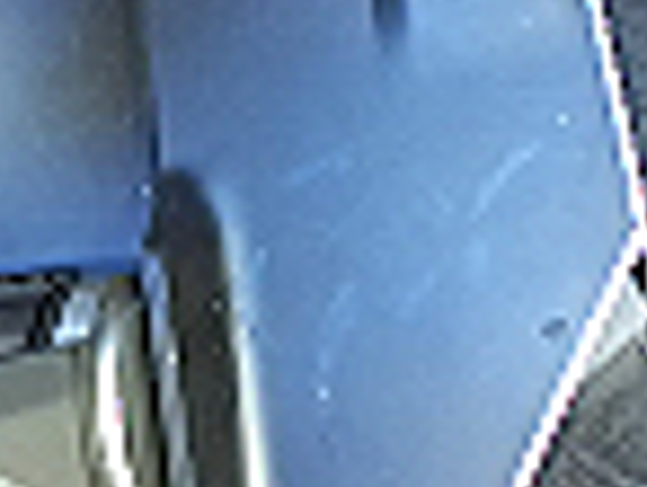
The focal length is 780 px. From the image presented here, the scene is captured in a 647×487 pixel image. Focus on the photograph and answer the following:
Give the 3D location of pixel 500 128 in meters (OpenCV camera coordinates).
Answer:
(0.087, -0.058, 0.413)

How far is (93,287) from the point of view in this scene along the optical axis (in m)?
0.360

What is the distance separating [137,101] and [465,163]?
0.201m

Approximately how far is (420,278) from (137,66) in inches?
8.73

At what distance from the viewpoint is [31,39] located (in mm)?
491

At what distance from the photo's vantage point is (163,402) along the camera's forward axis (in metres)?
0.378

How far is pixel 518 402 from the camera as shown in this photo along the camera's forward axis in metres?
0.394

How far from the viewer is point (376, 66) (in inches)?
16.68

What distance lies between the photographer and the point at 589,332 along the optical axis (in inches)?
15.54

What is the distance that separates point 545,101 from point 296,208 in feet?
0.437

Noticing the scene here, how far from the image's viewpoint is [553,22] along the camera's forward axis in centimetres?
41.5

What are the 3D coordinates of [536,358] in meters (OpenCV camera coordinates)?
(0.098, 0.055, 0.395)

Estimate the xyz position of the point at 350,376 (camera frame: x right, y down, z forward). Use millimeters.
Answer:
(12, 67, 402)

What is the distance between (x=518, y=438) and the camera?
15.41 inches

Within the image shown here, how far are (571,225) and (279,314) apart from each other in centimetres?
14.8

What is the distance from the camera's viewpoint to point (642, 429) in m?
0.674

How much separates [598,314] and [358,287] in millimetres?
111

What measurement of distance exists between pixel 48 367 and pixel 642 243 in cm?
28.0
